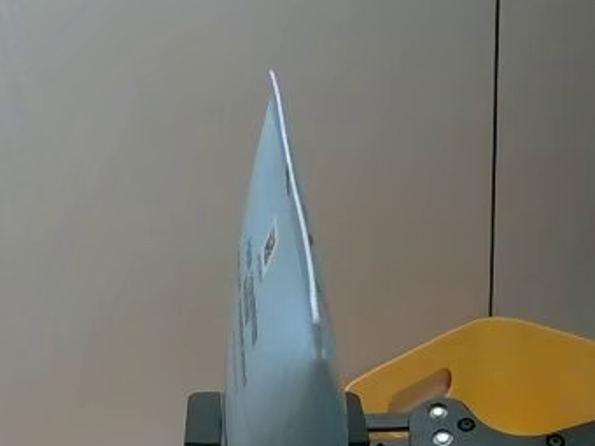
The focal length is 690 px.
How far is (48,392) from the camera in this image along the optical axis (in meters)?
0.372

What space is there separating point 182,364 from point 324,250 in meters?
0.128

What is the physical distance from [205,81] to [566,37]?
353 millimetres

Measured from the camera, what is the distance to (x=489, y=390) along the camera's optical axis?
2.026 feet

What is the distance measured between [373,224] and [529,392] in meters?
0.228

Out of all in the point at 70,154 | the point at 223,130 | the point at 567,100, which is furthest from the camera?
the point at 567,100

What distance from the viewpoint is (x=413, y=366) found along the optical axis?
1.840ft

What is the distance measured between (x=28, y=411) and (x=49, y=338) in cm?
4.4

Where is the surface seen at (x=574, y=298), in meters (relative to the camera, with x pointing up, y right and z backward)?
(-0.077, 0.279, -0.709)

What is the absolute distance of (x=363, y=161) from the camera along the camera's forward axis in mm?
490

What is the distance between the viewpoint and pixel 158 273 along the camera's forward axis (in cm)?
40.3

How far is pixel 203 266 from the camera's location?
0.423 metres

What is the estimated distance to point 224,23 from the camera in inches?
15.78

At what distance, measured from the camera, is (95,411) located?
39.2 centimetres

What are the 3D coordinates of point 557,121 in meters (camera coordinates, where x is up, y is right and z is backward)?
(0.087, 0.225, -0.625)

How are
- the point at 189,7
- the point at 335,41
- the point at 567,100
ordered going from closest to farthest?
the point at 189,7, the point at 335,41, the point at 567,100

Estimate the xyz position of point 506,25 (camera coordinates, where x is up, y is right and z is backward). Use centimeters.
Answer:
(15.0, 15.9, -55.5)

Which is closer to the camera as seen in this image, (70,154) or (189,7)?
(70,154)

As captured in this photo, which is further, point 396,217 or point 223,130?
point 396,217

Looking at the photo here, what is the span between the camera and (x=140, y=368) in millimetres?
407

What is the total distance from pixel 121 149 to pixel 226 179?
2.81 inches

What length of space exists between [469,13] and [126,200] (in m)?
0.298

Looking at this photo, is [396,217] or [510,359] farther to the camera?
[510,359]
